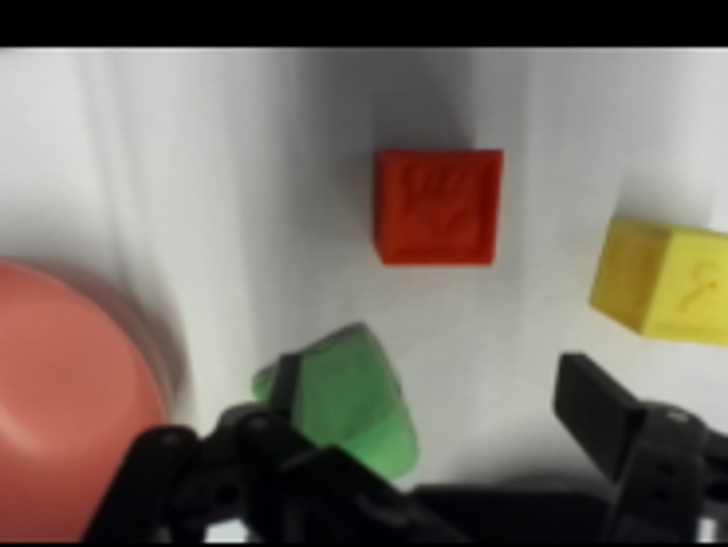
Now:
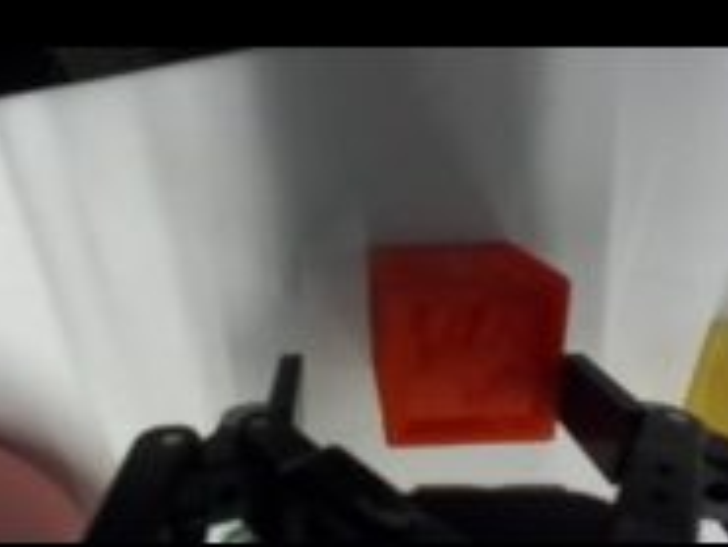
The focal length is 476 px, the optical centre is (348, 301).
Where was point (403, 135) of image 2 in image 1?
[401, 70]
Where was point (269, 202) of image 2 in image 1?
[307, 113]
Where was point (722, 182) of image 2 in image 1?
[614, 115]
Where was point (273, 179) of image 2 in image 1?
[311, 96]
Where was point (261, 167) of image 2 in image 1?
[304, 87]
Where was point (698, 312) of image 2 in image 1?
[601, 210]
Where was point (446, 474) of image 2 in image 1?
[422, 330]
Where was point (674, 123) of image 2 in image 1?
[582, 72]
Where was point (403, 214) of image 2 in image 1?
[399, 126]
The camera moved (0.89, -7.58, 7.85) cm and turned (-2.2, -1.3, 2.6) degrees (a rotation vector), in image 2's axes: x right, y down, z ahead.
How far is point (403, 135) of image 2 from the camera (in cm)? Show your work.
Match in image 1: (401, 70)
Lens distortion: small
Corrected for the turn = (401, 70) rotated by (2.2, 1.3, -2.6) degrees = (402, 44)
Parallax in y = 44 - 135 = -91 px
Pixels from centre = 44 - 301 = -257 px
Depth = (focal length · move down - pixels from centre · move ahead) / parallax = (476 · (-7.58) - (-257) · 7.85) / (-91) = (-3608.08 - (-2017.45)) / (-91) = -1590.63 / (-91) = 17.5 cm
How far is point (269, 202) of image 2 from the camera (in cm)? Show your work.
Match in image 1: (307, 113)
Lens distortion: small
Corrected for the turn = (307, 113) rotated by (2.2, 1.3, -2.6) degrees = (308, 94)
Parallax in y = 94 - 202 = -108 px
Pixels from centre = 94 - 301 = -207 px
Depth = (focal length · move down - pixels from centre · move ahead) / parallax = (476 · (-7.58) - (-207) · 7.85) / (-108) = (-3608.08 - (-1624.95)) / (-108) = -1983.13 / (-108) = 18.4 cm
